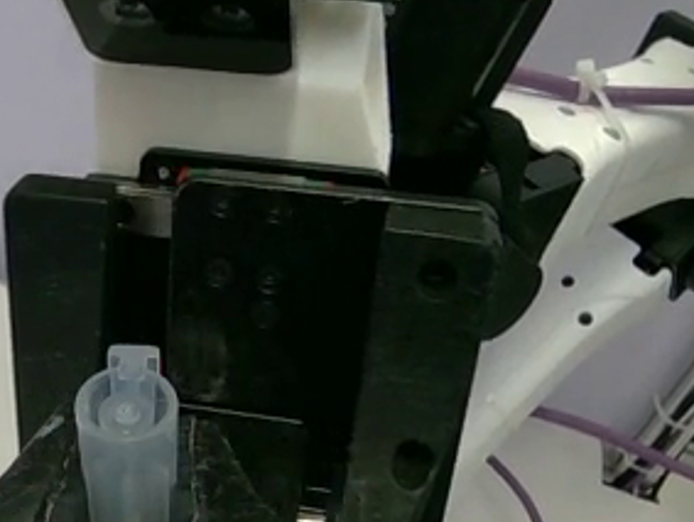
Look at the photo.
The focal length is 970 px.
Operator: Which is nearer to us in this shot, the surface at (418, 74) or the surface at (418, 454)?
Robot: the surface at (418, 454)
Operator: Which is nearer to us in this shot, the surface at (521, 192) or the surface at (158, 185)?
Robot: the surface at (158, 185)
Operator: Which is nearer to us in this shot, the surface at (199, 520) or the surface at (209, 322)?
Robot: the surface at (199, 520)
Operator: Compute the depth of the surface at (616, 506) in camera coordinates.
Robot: 81.3 centimeters
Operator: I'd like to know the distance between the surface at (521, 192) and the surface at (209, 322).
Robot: 16.6 centimeters
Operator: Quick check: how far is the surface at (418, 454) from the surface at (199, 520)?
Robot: 9.0 centimeters
